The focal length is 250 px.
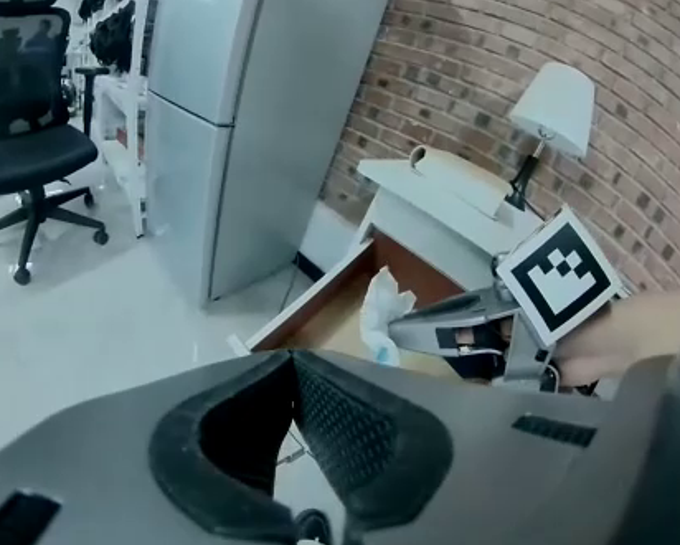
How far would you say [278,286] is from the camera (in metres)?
1.114

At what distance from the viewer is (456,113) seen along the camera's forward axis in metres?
0.697

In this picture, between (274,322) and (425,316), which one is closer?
(425,316)

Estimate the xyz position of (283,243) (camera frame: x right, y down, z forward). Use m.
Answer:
(-0.243, -0.123, 1.051)

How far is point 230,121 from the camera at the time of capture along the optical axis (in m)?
0.456

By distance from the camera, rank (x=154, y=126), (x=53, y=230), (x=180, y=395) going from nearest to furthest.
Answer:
(x=180, y=395)
(x=154, y=126)
(x=53, y=230)

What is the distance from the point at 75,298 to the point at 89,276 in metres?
0.114

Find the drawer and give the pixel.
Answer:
[321,309]

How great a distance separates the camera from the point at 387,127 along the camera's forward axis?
2.719ft

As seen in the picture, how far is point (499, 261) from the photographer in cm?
19.7

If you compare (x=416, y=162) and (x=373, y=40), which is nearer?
(x=416, y=162)

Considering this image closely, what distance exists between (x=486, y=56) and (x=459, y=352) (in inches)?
34.49

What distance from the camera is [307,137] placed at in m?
0.722

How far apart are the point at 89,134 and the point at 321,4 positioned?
107.6cm

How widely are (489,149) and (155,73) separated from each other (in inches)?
43.14

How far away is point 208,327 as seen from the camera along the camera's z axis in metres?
0.833

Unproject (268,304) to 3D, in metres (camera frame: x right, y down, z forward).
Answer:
(-0.297, 0.141, 1.024)

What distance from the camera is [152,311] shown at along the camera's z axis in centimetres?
75.8
